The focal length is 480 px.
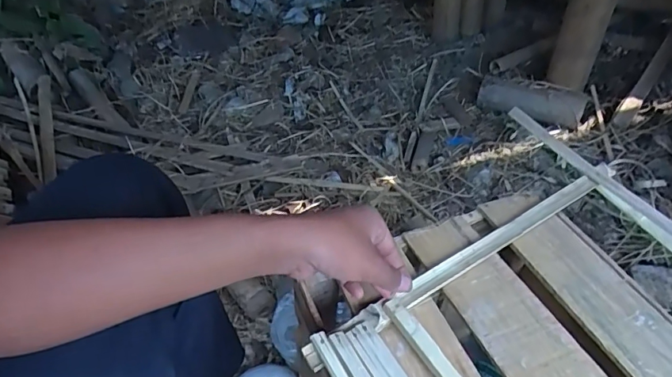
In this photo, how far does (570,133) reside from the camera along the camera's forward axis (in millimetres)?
1178

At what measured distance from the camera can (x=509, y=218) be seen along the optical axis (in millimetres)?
622

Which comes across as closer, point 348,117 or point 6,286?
point 6,286

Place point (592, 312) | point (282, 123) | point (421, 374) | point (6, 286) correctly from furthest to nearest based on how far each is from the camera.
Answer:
point (282, 123), point (592, 312), point (421, 374), point (6, 286)

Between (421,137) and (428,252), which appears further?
(421,137)

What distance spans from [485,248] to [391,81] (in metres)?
0.927

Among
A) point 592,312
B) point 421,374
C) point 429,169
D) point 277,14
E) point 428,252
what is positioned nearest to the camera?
point 421,374

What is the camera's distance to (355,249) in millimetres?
400

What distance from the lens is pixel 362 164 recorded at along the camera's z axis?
44.92 inches

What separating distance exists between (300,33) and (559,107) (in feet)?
2.789

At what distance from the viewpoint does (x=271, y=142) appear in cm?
121.4

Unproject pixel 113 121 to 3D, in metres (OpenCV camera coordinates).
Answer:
(-0.549, -0.165, 1.174)

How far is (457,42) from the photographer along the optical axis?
4.874 ft

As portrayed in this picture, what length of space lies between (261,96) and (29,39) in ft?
2.138

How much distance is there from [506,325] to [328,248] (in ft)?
0.771

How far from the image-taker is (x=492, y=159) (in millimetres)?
1144

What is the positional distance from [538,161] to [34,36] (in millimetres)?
1383

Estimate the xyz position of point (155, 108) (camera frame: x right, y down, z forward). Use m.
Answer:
(-0.491, -0.219, 1.295)

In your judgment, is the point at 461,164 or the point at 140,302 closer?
the point at 140,302

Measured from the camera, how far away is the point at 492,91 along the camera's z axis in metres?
1.222

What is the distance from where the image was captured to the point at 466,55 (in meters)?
1.428

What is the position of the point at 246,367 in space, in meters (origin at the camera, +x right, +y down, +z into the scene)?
(-0.156, 0.310, 0.824)

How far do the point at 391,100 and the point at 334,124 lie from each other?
0.635 ft
